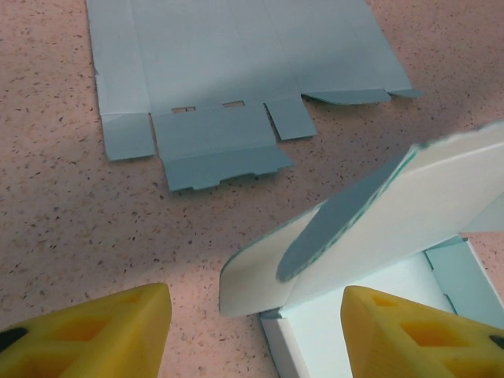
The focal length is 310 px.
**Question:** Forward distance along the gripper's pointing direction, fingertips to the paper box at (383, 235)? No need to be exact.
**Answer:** 6 cm or so.

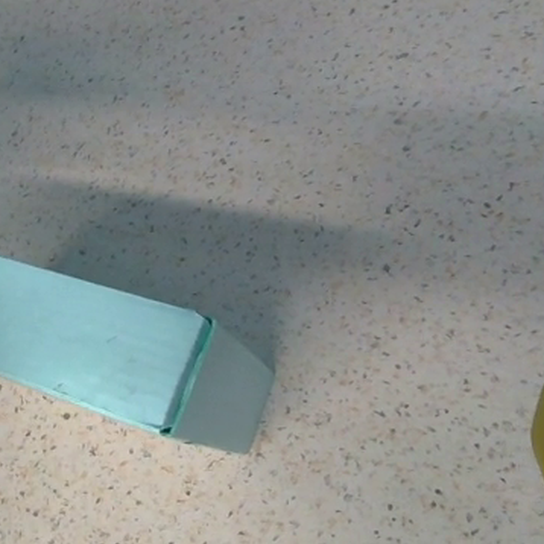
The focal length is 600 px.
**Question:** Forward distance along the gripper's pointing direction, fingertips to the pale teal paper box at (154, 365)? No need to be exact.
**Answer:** 8 cm or so.

